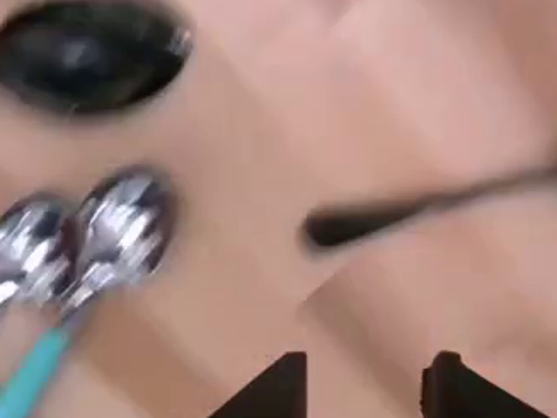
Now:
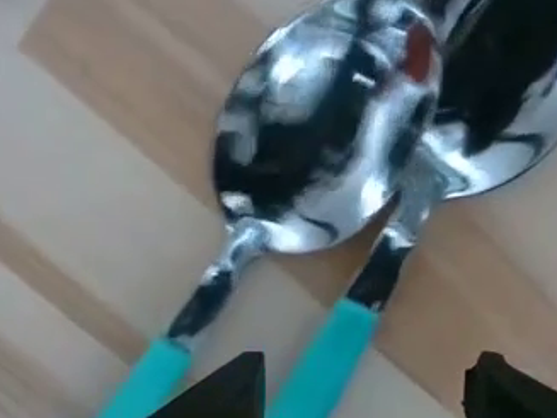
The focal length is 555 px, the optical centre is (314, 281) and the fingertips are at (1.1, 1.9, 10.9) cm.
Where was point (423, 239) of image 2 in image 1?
[99, 302]
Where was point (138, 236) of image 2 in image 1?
out of view
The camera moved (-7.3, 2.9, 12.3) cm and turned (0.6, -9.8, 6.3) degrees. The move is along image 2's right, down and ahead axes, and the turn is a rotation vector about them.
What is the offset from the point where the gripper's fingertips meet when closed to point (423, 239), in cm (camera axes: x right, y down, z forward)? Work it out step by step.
Same point in image 1: (99, 302)
Lens distortion: small
With the camera's turn undone = (99, 302) rotated by (-0.6, 9.8, -6.3) degrees = (206, 324)
Shift in x = 206 - 423 = -217 px
Pixels from centre = 206 - 314 = -108 px
Depth = (focal length · move right - pixels from centre · move ahead) / shift = (555 · (-7.3) - (-108) · 12.3) / (-217) = (-4051.5 - (-1328.4)) / (-217) = -2723.1 / (-217) = 12.5 cm
Right of the camera = (x - centre x) · depth / focal length = (423 - 314) · 12.5 / 555 = 2.5 cm
Down from the camera = (y - centre y) · depth / focal length = (239 - 281) · 12.5 / 555 = -0.9 cm
From the fingertips = (right, down, depth) - fingertips = (2.5, -0.9, 12.5) - (1.1, 1.9, 10.9) = (1.4, -2.8, 1.6) cm
Would closing now pinch that exact spot? no
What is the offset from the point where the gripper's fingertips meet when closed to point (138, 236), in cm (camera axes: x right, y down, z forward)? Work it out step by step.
Same point in image 1: out of view, so can't triangulate
Estimated depth ≈ 12.6 cm
Right of the camera = (x - centre x) · depth / focal length = (138 - 314) · 12.6 / 555 = -4.0 cm
Down from the camera = (y - centre y) · depth / focal length = (236 - 281) · 12.6 / 555 = -1.0 cm
From the fingertips = (right, down, depth) - fingertips = (-4.0, -1.0, 12.6) - (1.1, 1.9, 10.9) = (-5.1, -2.9, 1.7) cm
Would closing now pinch that exact spot? no
